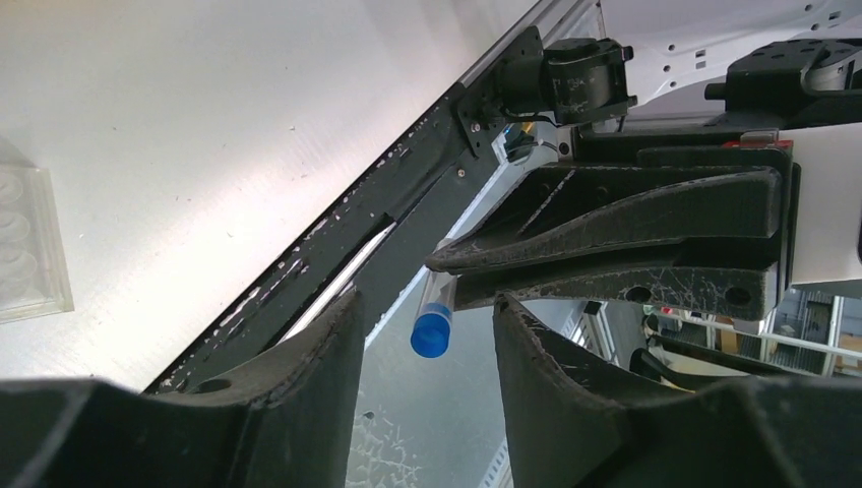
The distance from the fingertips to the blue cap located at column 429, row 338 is 14 mm.
